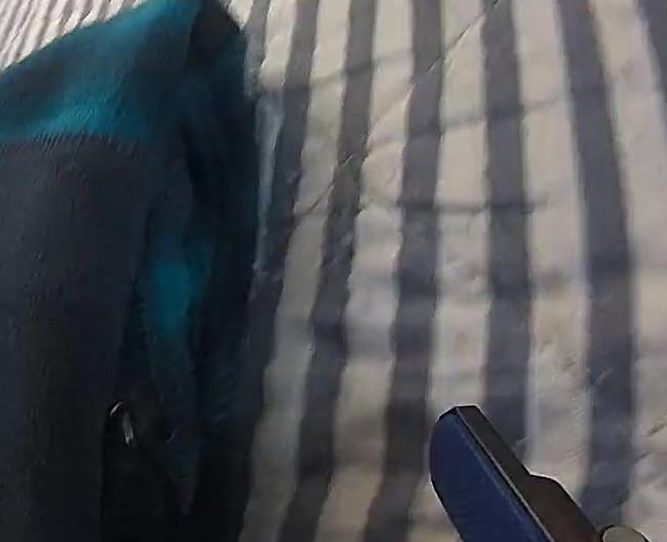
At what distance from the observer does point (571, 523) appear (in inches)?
3.22

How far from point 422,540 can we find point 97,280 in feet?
0.291

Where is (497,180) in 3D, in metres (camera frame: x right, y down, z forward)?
(0.039, -0.020, 0.145)

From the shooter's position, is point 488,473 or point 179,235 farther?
point 179,235

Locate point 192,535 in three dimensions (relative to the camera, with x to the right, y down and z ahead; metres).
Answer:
(-0.033, 0.069, 0.153)

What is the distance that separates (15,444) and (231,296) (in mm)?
71

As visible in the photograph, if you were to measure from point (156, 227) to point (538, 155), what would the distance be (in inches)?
3.60

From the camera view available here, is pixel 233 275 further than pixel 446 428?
Yes

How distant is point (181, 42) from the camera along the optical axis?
0.166 m

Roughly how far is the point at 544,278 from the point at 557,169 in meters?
0.025

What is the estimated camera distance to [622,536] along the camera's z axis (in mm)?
79

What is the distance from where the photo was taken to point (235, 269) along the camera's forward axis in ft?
0.559

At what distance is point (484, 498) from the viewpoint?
0.095 meters

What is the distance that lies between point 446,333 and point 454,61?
73 mm

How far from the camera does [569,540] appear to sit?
79 millimetres

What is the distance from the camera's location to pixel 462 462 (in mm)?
103

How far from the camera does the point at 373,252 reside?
0.514 ft

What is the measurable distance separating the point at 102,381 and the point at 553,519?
93 mm

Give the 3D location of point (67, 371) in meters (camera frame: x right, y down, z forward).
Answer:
(-0.054, 0.022, 0.122)

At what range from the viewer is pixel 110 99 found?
0.147 meters
